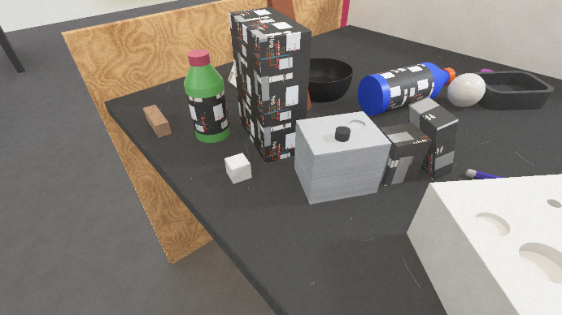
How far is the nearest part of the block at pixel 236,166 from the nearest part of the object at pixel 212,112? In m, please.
0.080
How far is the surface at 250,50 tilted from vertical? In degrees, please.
0
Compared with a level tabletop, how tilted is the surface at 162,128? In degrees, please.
89
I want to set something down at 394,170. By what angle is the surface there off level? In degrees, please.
90
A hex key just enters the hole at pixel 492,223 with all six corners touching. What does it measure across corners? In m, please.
0.026
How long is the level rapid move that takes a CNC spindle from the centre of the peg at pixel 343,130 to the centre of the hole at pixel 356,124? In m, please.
0.037
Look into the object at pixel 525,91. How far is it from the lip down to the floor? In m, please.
0.024
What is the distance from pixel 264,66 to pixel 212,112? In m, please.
0.133
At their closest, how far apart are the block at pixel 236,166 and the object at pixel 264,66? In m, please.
0.031
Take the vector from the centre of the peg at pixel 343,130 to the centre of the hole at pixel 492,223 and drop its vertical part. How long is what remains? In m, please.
0.165
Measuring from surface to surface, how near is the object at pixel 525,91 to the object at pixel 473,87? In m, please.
0.007
